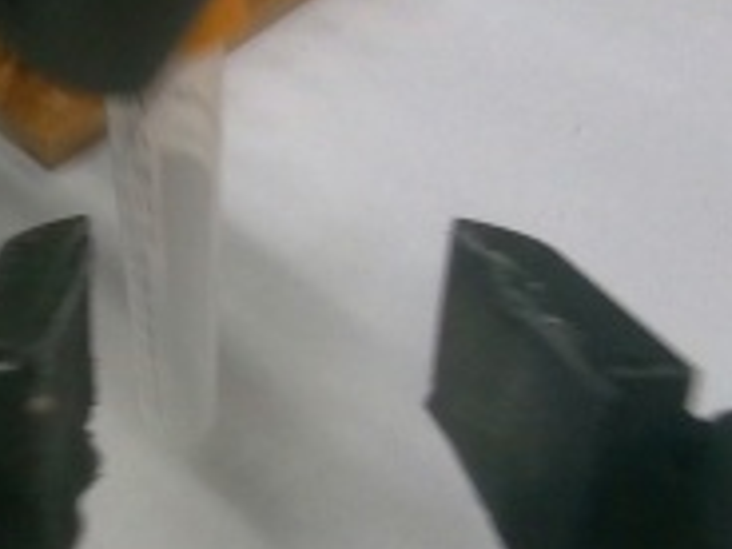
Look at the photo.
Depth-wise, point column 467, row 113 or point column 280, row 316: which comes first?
Point column 280, row 316.

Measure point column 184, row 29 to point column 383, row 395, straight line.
Around 17.5 centimetres.

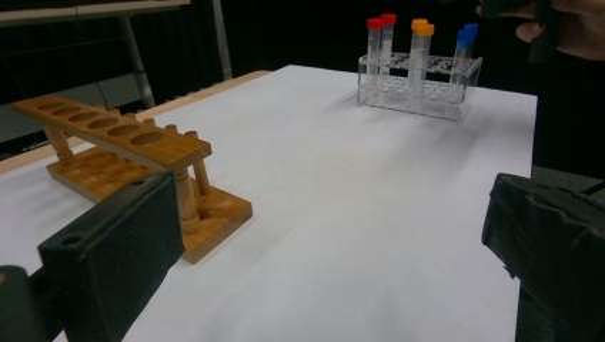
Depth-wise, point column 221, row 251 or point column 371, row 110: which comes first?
Point column 221, row 251.

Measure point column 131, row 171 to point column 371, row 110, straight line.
Around 33.8 centimetres.

